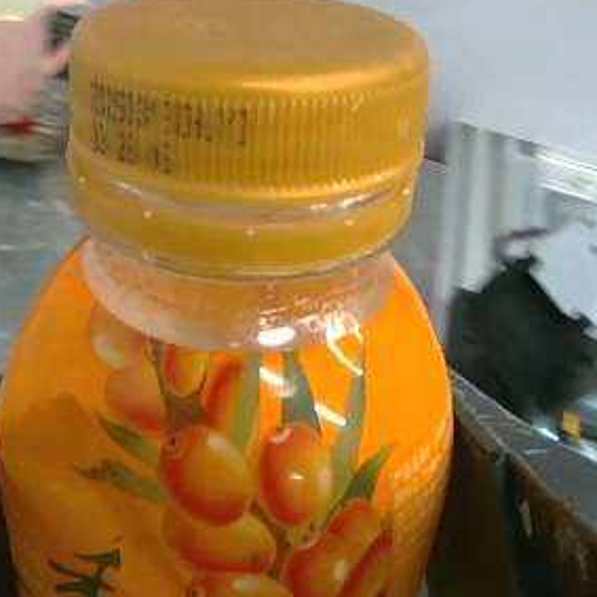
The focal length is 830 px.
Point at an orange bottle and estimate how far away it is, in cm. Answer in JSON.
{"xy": [222, 425], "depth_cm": 8.8}
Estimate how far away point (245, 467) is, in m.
0.088
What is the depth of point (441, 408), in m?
0.105
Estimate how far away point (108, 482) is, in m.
0.095
